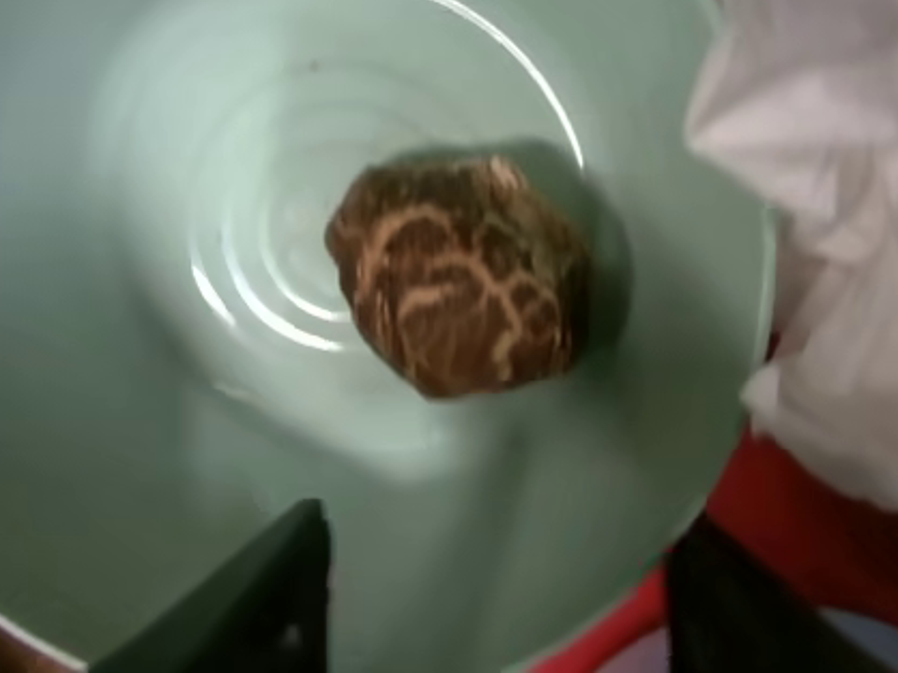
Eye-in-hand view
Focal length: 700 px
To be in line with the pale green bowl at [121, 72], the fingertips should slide 5.9 centimeters left.
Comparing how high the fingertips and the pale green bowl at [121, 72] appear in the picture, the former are lower.
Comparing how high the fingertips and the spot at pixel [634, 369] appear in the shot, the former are lower.
